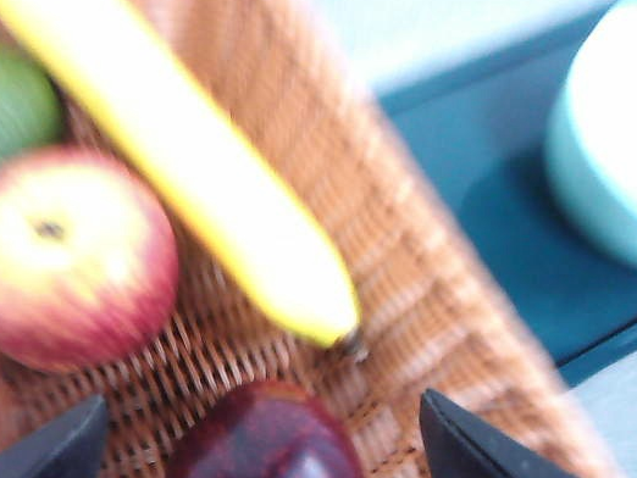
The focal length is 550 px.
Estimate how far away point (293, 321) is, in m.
0.193
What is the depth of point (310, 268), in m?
0.194
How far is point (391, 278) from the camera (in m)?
0.202
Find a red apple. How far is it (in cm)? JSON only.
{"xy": [62, 253], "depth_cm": 16.4}
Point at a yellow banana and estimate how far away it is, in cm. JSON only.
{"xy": [81, 27], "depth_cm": 19.6}
